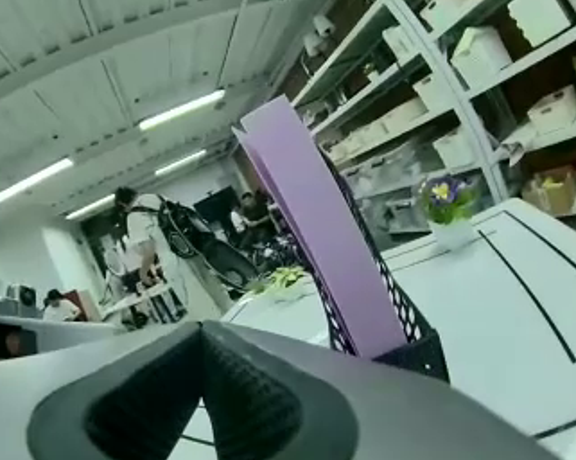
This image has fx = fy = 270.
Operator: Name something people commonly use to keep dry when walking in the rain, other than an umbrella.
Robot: A raincoat
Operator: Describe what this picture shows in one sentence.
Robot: A tilted, wide-angle view from a gripper shows a purple folder standing in a black mesh holder on a white table, with potted flowers, storage shelves and people working in the background.
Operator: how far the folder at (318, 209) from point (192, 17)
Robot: around 2.63 metres
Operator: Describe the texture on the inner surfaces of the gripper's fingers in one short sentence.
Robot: They are dark with a fine, bumpy, grid-like texture.
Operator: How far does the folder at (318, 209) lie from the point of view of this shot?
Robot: around 0.20 metres
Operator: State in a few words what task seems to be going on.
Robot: Possibly handling a file in a desk organizer
